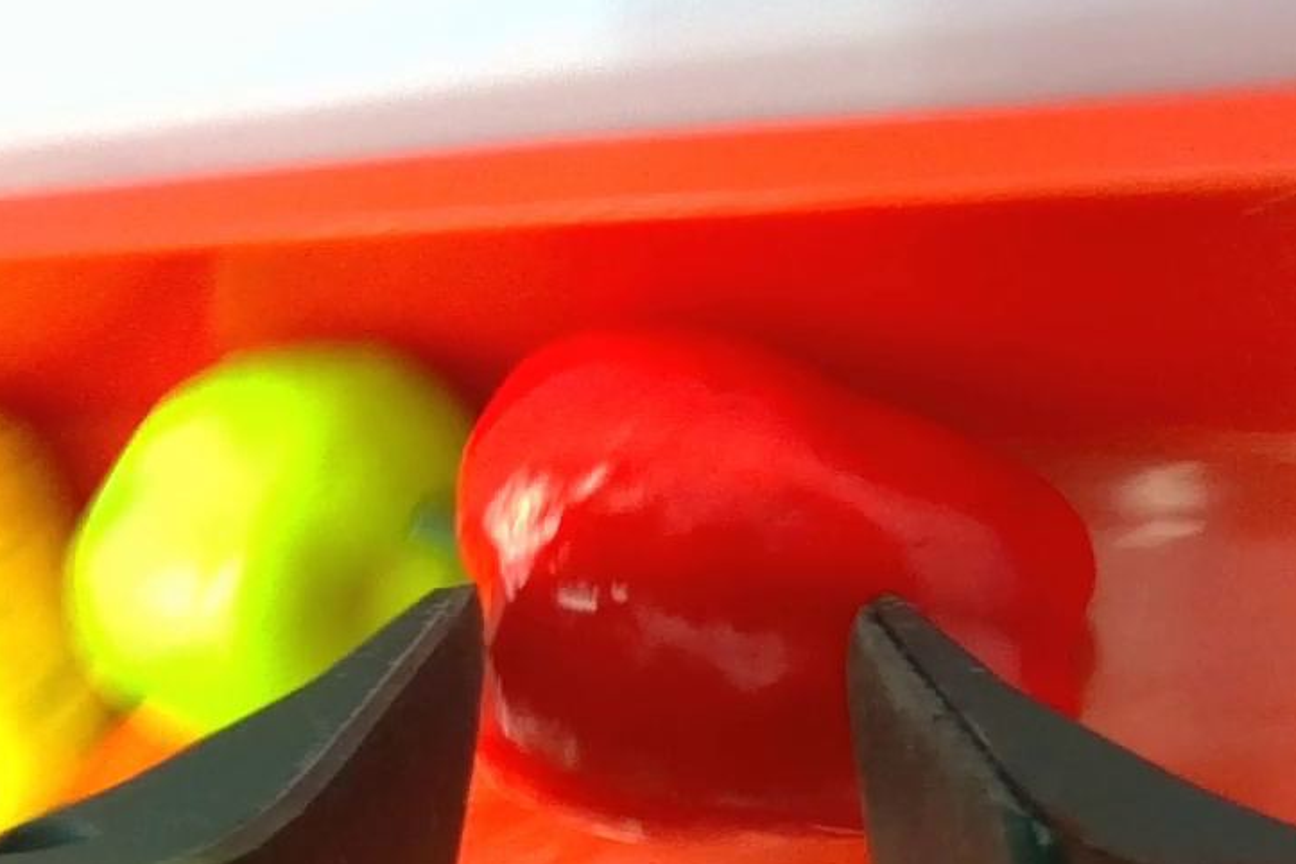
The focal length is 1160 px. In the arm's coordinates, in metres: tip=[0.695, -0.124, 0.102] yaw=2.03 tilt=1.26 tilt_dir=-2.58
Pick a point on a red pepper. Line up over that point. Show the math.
Red pepper: at (755, 554)
Where the gripper would land: (657, 616)
Gap right in the image ≈ 0.014 m
Gap up in the image ≈ 0.005 m
Image right, in the arm's axes = (cos(yaw), sin(yaw)) = (cos(2.03), sin(2.03)) = (-0.443, 0.896)
Image up, in the arm's axes = (-sin(yaw), cos(yaw)) = (-0.896, -0.443)
Move = gap right × image right + gap up × image up = 0.014 × (-0.443, 0.896) + 0.005 × (-0.896, -0.443) = (-0.011, 0.010) m
Goal = tip + move = (0.695, -0.124) + (-0.011, 0.010) = (0.684, -0.114) m
Length of the move = √((-0.011)² + 0.010²) = 0.015 m
Lined up already (within 0.02 m)? 0.015 < 0.02, so yes
